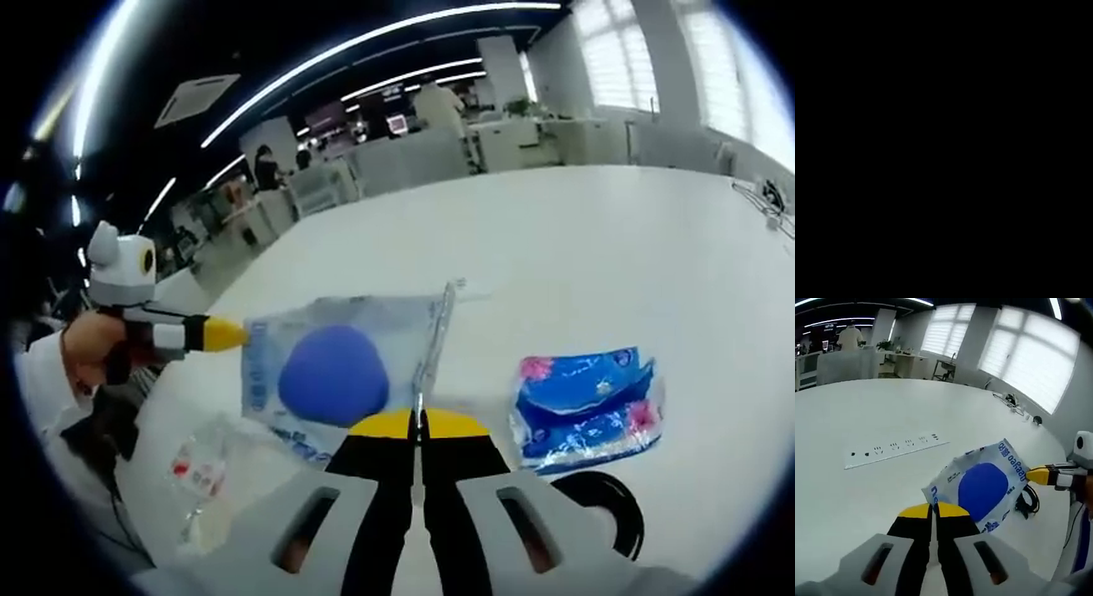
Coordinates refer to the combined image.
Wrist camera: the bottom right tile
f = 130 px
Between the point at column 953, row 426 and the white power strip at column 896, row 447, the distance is 23.2 centimetres.
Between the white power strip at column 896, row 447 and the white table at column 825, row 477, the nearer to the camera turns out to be the white table.
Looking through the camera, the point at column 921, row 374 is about 291.1 centimetres away.
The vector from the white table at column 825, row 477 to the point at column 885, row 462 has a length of 14.2 centimetres.
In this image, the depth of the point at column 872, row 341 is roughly 321.6 centimetres.
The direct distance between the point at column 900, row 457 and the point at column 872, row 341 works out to 567.4 centimetres.
